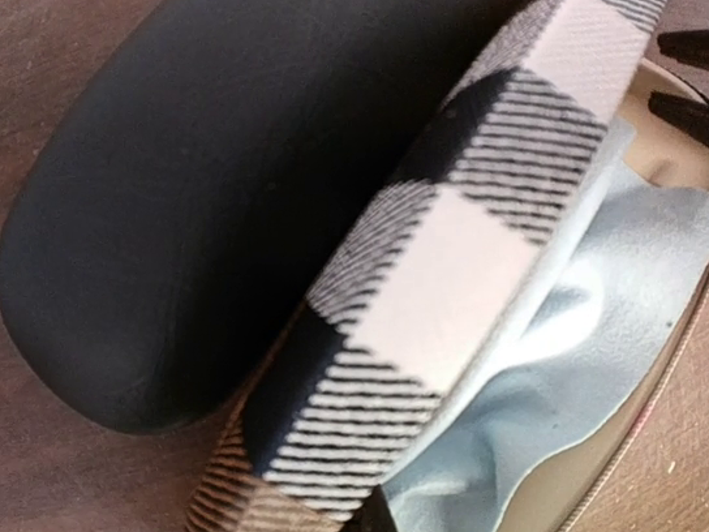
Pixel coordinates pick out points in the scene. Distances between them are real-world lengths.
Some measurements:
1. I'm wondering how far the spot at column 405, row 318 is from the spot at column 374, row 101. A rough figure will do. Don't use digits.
Forty-eight millimetres.
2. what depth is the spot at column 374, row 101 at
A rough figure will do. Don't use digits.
Seventy-three millimetres.
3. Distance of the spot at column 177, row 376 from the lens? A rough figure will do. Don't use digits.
Seventy-one millimetres.
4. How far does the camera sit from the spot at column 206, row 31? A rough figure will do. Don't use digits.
Sixty-nine millimetres.
